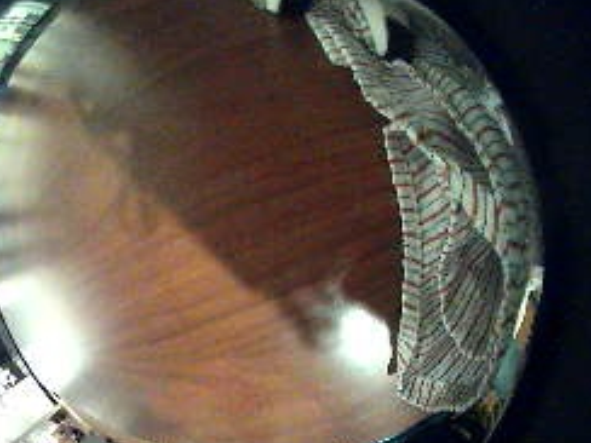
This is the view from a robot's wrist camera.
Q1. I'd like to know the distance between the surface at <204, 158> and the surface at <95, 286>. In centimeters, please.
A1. approx 7 cm

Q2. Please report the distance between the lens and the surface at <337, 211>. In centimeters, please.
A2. 5 cm.

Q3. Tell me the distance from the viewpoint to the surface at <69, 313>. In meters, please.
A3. 0.04 m, roughly.

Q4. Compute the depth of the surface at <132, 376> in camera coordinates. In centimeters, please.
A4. About 4 cm from the camera.

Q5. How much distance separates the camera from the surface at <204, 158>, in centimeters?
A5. The depth is 4 cm.

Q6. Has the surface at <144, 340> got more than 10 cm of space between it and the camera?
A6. no

